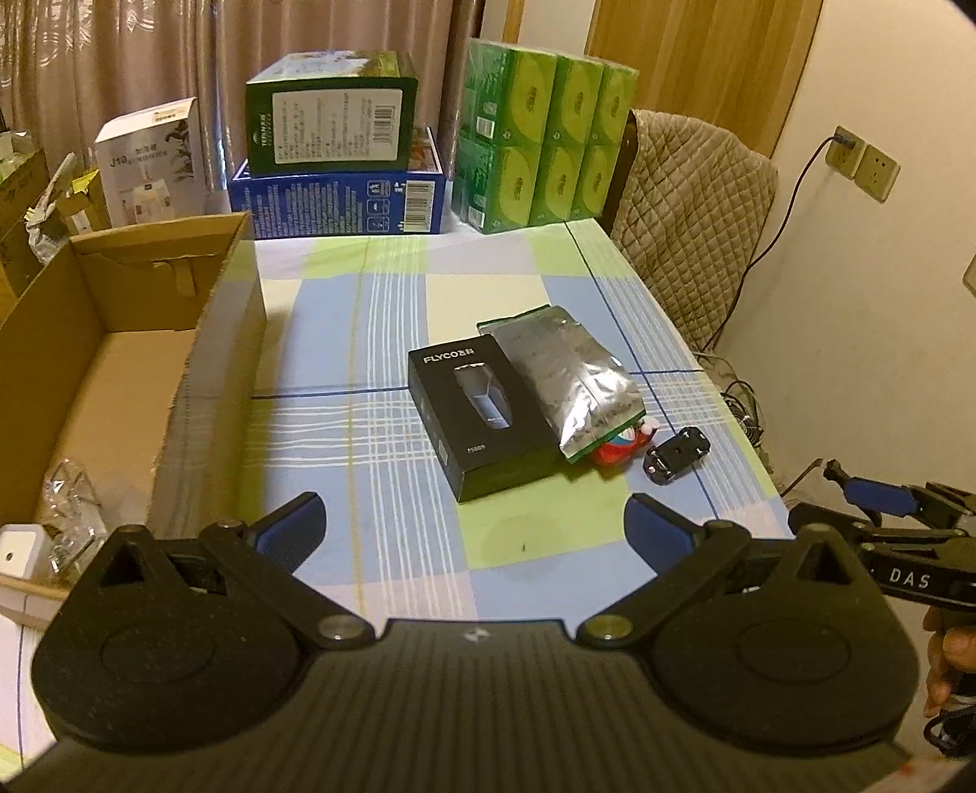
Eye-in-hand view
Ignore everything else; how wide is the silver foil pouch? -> Something like 7.0 centimeters.
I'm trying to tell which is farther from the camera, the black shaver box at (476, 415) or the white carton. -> Farther: the white carton
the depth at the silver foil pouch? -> Approximately 36.6 centimeters.
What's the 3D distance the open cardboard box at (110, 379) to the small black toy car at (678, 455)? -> Just about 54.8 centimeters.
